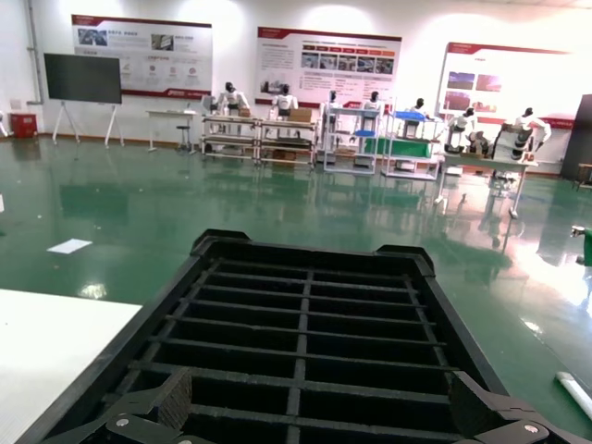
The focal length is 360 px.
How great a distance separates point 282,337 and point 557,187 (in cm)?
668.1

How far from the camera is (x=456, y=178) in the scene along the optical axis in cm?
592.5

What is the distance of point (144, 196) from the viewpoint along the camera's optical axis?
383.4cm

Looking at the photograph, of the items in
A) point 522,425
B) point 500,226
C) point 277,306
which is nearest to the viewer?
point 522,425

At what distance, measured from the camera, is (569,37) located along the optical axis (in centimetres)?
544.8

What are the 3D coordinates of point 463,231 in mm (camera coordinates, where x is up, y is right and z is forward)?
(-72, 1632, 3554)

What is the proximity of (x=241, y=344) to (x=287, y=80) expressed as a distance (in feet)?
20.54

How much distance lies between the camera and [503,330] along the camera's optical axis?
6.488 ft

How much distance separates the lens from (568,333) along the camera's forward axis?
199.0cm

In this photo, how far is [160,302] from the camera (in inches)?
15.34

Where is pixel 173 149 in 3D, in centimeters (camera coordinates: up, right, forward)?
(135.3, -224.5, 652.3)

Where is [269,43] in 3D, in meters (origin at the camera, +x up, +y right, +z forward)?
(2.993, -0.469, 5.979)

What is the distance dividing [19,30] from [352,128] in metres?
5.58

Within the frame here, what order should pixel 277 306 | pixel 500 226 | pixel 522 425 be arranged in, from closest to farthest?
1. pixel 522 425
2. pixel 277 306
3. pixel 500 226

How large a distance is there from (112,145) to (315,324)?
7026 mm

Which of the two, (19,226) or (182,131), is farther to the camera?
(182,131)

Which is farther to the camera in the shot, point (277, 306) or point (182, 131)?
point (182, 131)

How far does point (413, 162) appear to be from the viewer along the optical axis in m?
5.77

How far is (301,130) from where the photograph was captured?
18.874 ft

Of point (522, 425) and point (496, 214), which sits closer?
point (522, 425)

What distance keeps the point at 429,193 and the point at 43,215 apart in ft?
14.34

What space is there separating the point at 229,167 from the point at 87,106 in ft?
9.72

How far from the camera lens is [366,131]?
5611 millimetres
